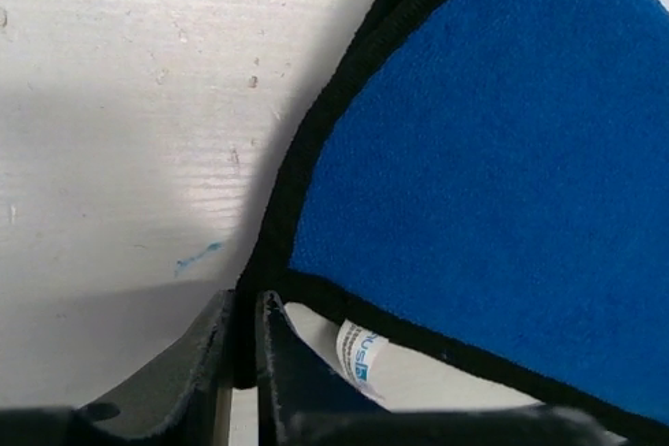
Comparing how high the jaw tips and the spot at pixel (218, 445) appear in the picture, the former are higher.
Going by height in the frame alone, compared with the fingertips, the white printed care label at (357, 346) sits lower.
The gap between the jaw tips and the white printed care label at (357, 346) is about 6 cm.
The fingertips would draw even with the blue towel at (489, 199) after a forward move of 4 cm.
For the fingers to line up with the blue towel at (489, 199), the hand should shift 8 cm right.
